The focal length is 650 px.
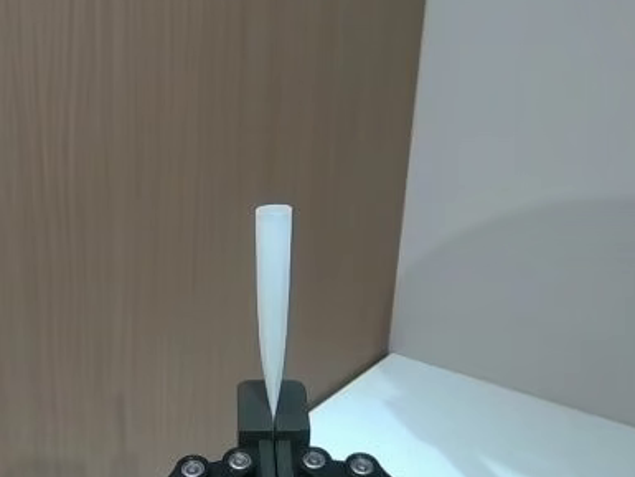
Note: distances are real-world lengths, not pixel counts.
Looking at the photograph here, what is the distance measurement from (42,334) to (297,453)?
0.259 m

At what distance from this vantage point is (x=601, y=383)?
725 mm

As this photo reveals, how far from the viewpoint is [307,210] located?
1.968ft

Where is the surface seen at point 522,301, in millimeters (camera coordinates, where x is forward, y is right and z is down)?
(746, 224, 70)

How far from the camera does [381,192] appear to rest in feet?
2.401

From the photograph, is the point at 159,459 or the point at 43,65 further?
the point at 159,459

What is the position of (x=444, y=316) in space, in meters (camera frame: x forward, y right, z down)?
(0.795, 0.149, 0.093)

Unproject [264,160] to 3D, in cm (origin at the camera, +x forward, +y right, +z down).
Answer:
(52.4, -4.4, -6.2)

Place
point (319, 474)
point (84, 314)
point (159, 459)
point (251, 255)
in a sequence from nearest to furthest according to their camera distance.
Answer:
point (319, 474), point (84, 314), point (159, 459), point (251, 255)

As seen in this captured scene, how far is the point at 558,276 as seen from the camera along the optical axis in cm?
72.2

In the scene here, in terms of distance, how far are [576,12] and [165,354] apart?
0.507 metres

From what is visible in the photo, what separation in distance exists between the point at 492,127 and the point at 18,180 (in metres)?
0.527

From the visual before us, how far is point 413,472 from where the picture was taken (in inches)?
23.30

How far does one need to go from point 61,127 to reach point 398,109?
443mm

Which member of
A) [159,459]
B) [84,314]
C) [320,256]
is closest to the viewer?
[84,314]

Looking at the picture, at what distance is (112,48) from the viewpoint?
369mm

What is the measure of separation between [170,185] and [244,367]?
0.199 metres

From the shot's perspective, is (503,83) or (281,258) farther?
(503,83)

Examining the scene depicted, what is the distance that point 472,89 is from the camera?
28.40 inches

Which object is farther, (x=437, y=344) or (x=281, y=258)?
(x=437, y=344)

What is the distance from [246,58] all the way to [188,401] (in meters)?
0.266

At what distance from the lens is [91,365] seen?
0.402 m

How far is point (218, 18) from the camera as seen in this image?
443mm
